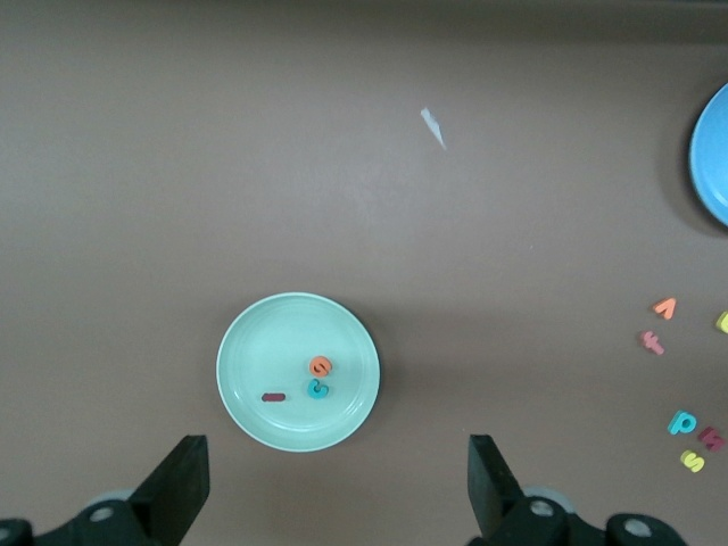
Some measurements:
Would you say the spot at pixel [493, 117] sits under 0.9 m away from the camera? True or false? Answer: True.
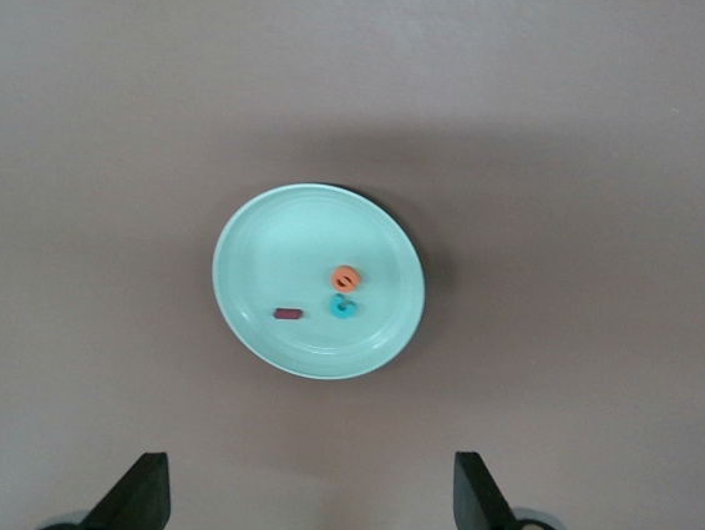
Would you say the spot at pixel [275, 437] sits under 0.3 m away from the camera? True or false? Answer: False.
